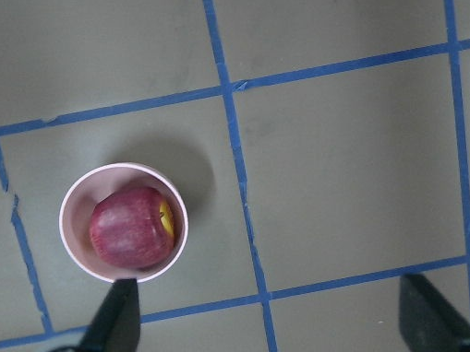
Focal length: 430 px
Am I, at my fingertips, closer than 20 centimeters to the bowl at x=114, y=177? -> No.
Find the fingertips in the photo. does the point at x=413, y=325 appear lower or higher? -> Lower.
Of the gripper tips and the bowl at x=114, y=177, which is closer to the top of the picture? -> The bowl at x=114, y=177.
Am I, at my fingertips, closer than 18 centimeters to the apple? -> No.
